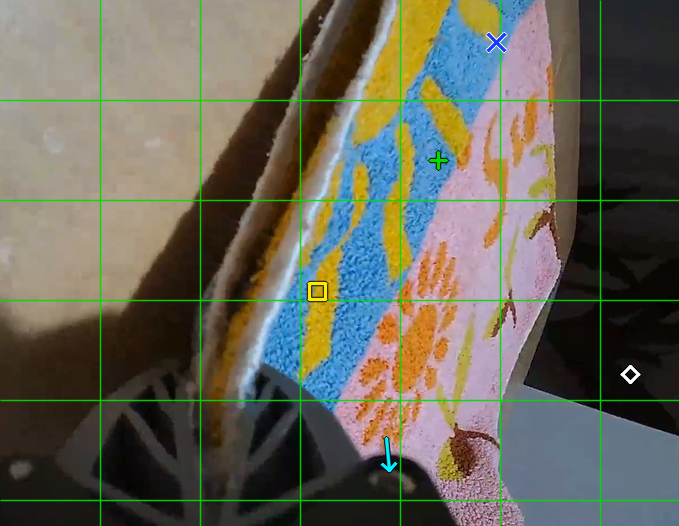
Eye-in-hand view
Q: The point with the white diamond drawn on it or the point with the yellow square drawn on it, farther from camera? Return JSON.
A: {"estimate": "point with the white diamond drawn on it"}
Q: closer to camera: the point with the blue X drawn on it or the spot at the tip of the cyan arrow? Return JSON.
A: {"estimate": "spot at the tip of the cyan arrow"}
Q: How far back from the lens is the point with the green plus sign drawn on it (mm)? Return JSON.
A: {"estimate_mm": 215}
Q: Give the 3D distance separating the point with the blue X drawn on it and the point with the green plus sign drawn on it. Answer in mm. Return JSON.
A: {"estimate_mm": 71}
